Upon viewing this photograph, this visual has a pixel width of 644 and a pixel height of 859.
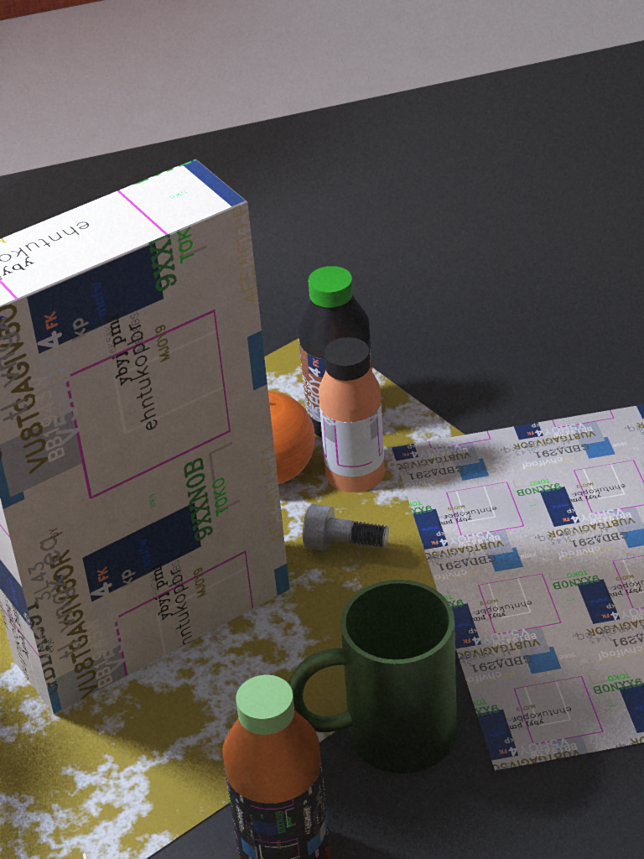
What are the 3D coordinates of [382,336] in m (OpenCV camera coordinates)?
(0.047, -0.071, 1.410)

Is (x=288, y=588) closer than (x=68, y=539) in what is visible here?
No

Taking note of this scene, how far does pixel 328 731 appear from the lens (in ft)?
3.580

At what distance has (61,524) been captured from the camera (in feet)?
3.478

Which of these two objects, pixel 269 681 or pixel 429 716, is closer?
pixel 269 681

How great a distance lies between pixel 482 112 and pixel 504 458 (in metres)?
0.463

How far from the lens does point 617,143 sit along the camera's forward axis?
1592mm

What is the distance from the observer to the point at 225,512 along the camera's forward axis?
1.135 m

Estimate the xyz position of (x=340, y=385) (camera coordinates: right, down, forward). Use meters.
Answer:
(0.012, -0.029, 1.224)

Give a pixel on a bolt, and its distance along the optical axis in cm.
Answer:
[339, 530], 122.2 cm

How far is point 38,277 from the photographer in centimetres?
96.8

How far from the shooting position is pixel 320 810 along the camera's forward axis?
39.83 inches

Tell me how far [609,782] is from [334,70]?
2147 millimetres

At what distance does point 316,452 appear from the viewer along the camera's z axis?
1.313 meters

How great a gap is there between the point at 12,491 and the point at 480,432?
0.412m

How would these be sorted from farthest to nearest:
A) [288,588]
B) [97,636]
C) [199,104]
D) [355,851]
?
[199,104] > [288,588] > [97,636] > [355,851]

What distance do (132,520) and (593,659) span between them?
30.3cm

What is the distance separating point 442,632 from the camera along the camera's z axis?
1080 mm
